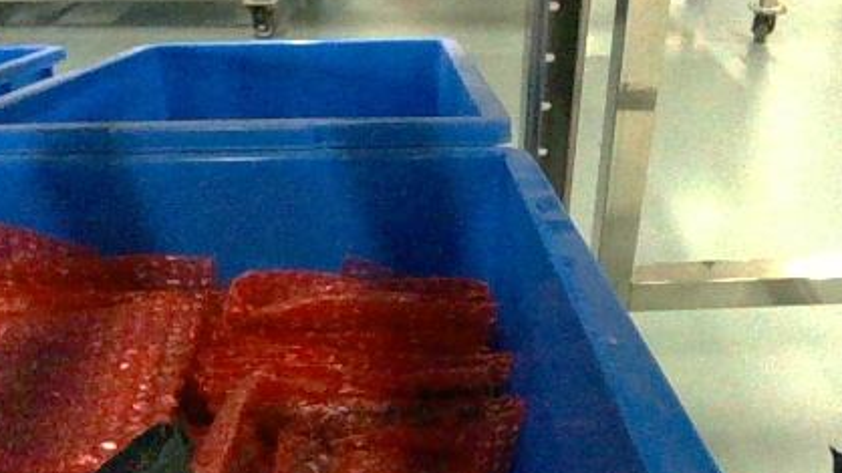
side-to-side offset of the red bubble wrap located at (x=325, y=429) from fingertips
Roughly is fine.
Left by 6 centimetres
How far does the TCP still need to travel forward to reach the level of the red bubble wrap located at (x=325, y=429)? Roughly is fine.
20 centimetres
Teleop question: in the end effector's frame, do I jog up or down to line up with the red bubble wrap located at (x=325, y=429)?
Down
